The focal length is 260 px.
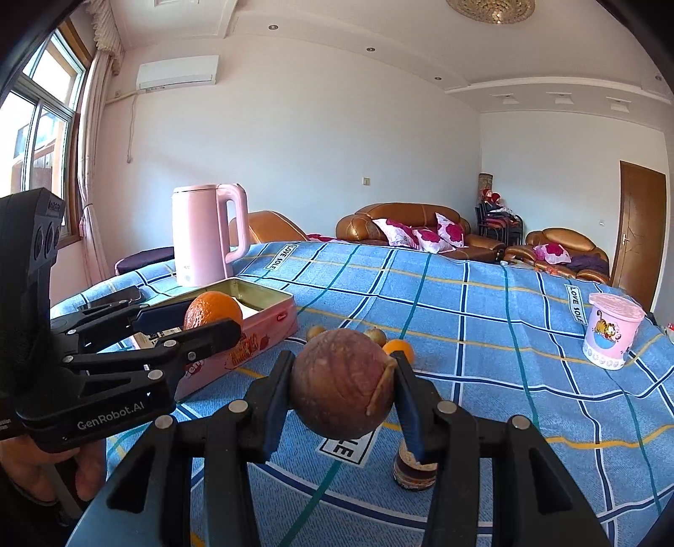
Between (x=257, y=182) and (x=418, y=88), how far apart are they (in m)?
2.671

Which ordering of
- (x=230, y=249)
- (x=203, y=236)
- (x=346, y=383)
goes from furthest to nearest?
(x=230, y=249), (x=203, y=236), (x=346, y=383)

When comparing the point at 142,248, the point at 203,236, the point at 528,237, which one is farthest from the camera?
the point at 528,237

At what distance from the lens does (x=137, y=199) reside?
168.2 centimetres

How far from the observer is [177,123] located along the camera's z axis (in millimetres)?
1639

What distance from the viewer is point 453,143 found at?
3262 millimetres

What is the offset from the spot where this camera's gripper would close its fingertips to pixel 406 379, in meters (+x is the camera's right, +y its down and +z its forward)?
(0.024, -0.003, -0.039)

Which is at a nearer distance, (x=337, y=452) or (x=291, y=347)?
(x=337, y=452)

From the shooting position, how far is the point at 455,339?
304 millimetres

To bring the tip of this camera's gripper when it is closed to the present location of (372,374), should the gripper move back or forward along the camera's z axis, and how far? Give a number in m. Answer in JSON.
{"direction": "back", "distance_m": 0.037}

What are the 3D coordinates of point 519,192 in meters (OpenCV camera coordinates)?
(2.880, -1.571, 3.200)

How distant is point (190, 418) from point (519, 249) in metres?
3.596

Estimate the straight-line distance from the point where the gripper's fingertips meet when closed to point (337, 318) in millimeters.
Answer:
233

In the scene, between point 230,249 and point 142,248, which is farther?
point 142,248

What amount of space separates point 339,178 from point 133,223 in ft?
7.037

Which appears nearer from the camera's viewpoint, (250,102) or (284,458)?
(284,458)

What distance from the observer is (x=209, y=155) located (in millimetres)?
1913

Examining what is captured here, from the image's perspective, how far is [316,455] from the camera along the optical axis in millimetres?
157

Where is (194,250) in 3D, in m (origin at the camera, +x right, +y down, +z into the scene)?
(-0.302, -0.082, 0.471)

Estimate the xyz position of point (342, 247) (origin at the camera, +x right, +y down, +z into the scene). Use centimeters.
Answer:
(0.6, -9.2, 55.7)

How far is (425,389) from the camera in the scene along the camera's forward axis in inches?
3.32

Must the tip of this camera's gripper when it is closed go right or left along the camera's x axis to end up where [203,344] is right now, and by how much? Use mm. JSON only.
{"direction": "left", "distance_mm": 74}

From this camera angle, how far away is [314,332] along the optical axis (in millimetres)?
295

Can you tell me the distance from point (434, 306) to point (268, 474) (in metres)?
0.331

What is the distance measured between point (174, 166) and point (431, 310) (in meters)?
2.429

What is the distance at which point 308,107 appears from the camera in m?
2.190

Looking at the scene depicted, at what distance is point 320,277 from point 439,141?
3.717 meters
